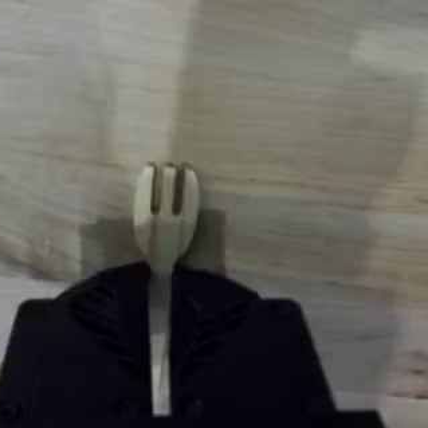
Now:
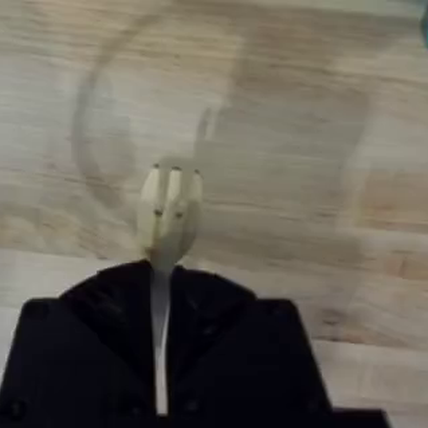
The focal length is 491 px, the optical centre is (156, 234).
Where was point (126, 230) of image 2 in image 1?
[83, 232]
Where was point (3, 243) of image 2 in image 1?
out of view
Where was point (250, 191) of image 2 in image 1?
[300, 161]
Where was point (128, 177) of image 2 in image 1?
[81, 140]
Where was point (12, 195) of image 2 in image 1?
out of view
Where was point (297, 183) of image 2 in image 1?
[385, 146]
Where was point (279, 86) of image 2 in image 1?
out of view
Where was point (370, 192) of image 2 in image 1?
out of view
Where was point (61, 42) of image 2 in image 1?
out of view
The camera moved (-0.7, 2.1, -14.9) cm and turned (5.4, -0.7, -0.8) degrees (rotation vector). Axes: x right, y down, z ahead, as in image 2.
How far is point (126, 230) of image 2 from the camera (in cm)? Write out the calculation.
Same point in image 1: (83, 232)
Lens distortion: small
With the camera's turn undone = (83, 232) rotated by (-5.4, 0.7, 0.8) degrees = (89, 277)
Disparity in y = 277 - 230 = 47 px
Pixels from centre = 277 - 234 = 43 px
Depth = (focal length · move down - pixels from centre · move ahead) / disparity = (491 · 2.1 - 43 · (-14.9)) / 47 = (1031.1 - (-640.7)) / 47 = 1671.8 / 47 = 35.6 cm
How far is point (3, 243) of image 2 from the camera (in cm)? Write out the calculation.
Same point in image 1: out of view, so can't triangulate
Depth ≈ 35.7 cm
